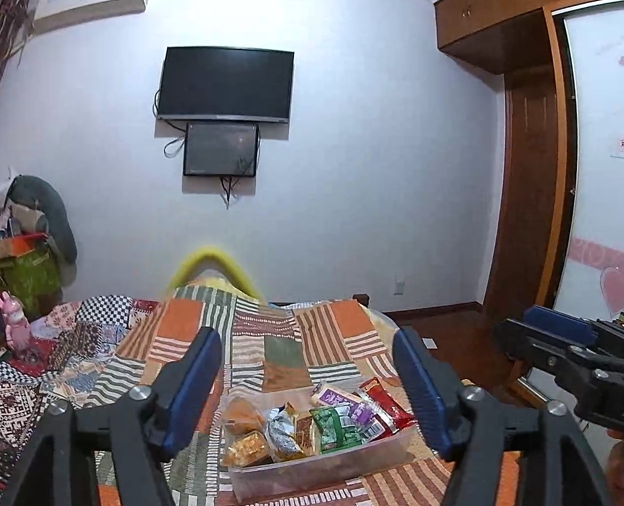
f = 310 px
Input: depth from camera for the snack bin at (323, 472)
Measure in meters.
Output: Approximately 0.319 meters.
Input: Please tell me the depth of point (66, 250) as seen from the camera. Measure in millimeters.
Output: 1344 millimeters or so.
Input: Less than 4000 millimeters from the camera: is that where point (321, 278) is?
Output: Yep
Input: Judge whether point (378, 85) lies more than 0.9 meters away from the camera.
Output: Yep
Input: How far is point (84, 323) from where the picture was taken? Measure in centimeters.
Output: 90.1 centimeters.
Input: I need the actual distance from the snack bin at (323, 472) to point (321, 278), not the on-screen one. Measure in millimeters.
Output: Just about 1612 millimeters.
